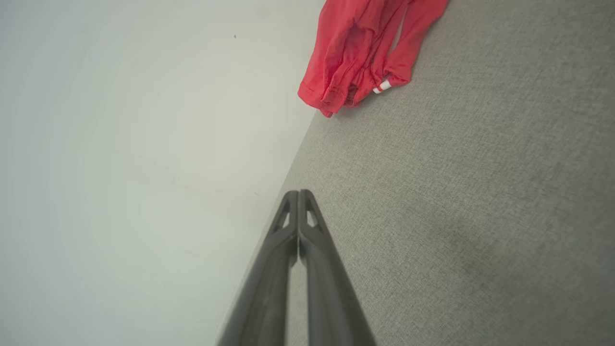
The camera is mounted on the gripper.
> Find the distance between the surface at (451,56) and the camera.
17.1 centimetres.
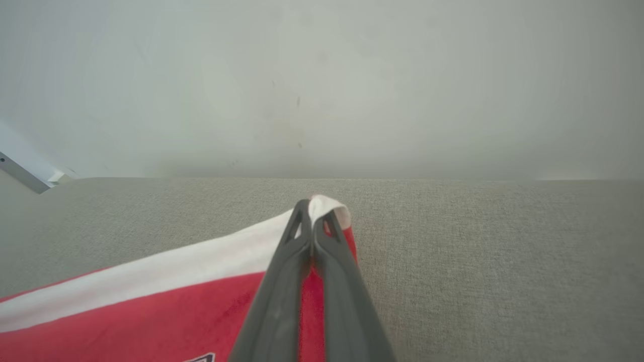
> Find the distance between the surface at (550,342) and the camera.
12.6 centimetres.
